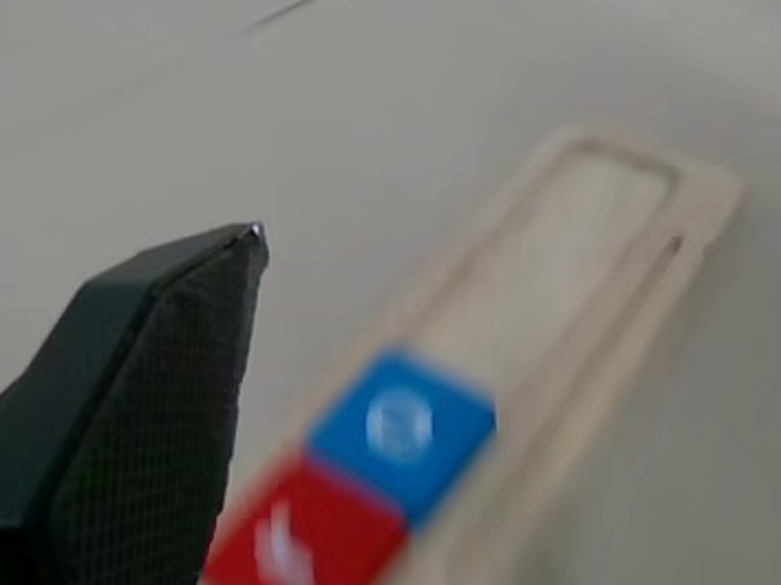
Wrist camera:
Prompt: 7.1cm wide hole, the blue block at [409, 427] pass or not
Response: yes

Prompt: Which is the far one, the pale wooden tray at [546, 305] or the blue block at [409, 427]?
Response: The pale wooden tray is the more distant one.

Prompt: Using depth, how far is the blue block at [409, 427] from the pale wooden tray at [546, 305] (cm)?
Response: Just about 5.3cm.

